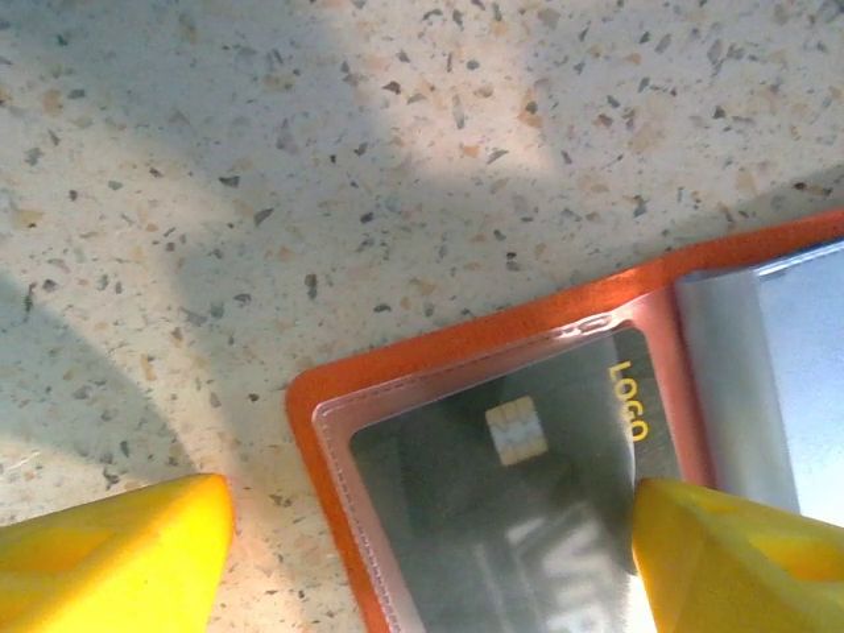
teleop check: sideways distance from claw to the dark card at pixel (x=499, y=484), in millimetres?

13mm right.

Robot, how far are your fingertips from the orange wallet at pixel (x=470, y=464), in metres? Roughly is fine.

0.01m.

